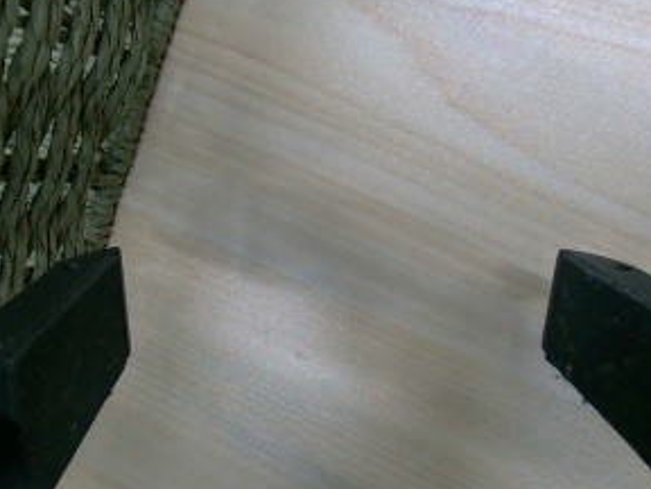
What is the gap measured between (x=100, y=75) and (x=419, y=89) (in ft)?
0.232

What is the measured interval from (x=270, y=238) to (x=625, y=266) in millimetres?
77

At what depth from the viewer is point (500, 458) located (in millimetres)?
124

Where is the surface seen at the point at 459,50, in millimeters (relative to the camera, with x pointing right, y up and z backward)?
(30, 43, -112)

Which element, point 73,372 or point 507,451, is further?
point 507,451

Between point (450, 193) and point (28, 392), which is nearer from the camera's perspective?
point (28, 392)

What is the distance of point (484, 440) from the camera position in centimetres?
12.4

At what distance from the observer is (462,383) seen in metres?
0.123

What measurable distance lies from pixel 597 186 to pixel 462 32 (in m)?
0.045

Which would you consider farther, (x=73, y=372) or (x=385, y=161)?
(x=385, y=161)

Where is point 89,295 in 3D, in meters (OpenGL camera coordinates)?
(-0.038, -0.008, -0.076)

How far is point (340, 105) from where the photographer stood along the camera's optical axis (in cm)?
11.8

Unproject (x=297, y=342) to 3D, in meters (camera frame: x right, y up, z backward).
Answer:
(-0.008, -0.026, -0.129)

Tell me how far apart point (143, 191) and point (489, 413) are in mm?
105

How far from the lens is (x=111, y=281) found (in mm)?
83

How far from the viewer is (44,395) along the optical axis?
0.211 feet

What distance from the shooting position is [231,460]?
0.452 feet

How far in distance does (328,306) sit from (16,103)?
81 millimetres

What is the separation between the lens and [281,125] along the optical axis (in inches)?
4.78

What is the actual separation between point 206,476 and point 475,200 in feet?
0.349

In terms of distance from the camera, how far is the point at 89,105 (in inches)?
4.06
